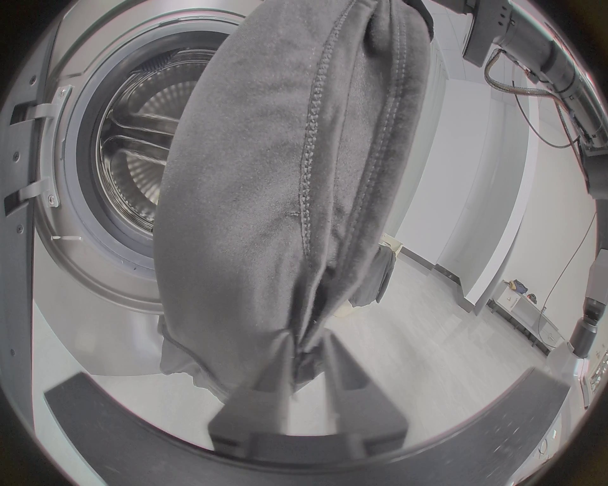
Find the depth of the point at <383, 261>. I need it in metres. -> approximately 0.522 metres
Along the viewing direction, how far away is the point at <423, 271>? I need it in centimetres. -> approximately 175.5 centimetres
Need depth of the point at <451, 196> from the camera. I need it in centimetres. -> approximately 164.4 centimetres
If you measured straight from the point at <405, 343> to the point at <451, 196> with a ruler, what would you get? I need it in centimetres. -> approximately 209.0 centimetres
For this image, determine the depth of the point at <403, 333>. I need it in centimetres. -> approximately 65.7 centimetres
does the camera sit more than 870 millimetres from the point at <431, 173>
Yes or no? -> yes
